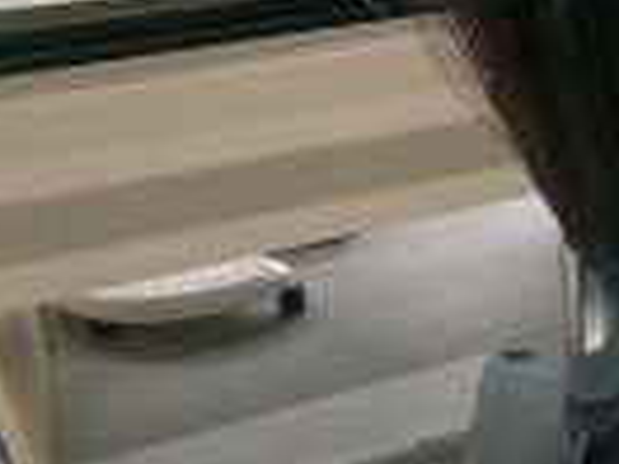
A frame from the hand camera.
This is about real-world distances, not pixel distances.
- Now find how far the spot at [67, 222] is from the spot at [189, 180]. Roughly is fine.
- Roughly 15 cm in a straight line.
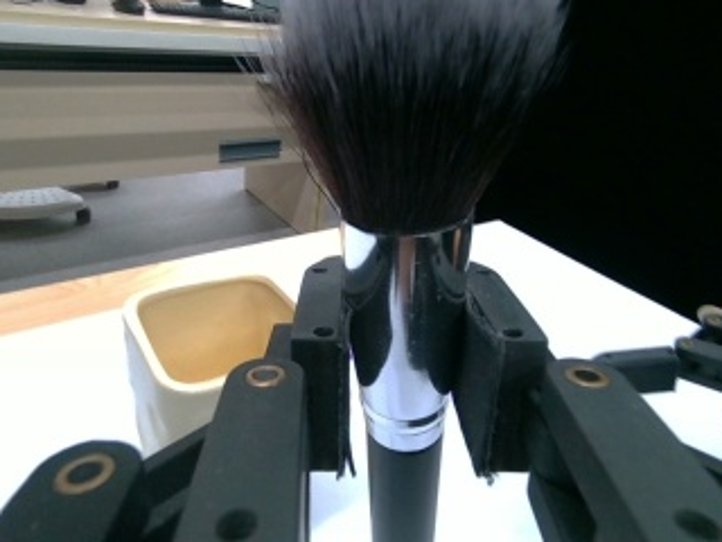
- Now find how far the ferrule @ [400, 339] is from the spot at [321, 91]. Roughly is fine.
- Roughly 4 cm in a straight line.
